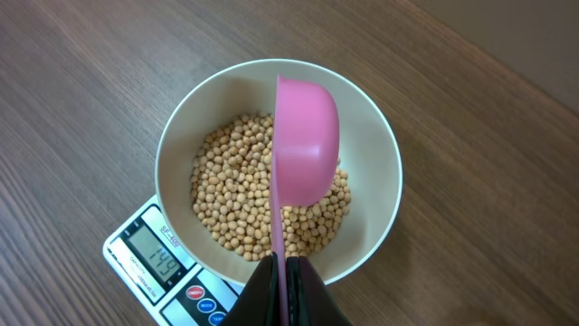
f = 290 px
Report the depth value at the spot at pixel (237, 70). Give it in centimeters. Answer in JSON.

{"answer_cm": 22.3}

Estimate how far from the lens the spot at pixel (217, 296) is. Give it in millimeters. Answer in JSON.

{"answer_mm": 239}

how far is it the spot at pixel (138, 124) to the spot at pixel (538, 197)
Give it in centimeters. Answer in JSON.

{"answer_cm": 43.7}

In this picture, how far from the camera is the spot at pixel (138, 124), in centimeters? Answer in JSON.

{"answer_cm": 31.2}

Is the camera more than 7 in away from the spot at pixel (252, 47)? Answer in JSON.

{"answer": true}

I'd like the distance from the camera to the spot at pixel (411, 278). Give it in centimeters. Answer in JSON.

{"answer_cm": 27.4}

